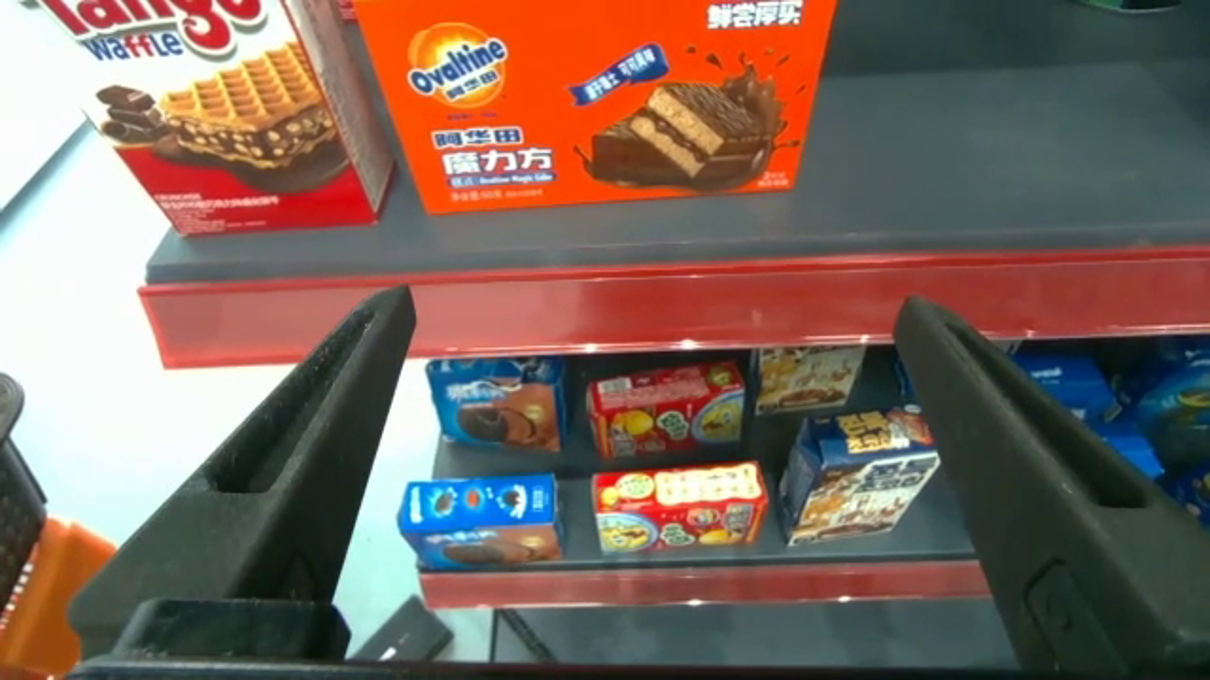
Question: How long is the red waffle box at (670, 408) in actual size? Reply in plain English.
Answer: A ruler laid along the red waffle box at (670, 408) would read about 0.139 m.

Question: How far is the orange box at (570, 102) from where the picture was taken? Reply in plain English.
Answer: Looking through the camera, the orange box at (570, 102) is about 0.238 m away.

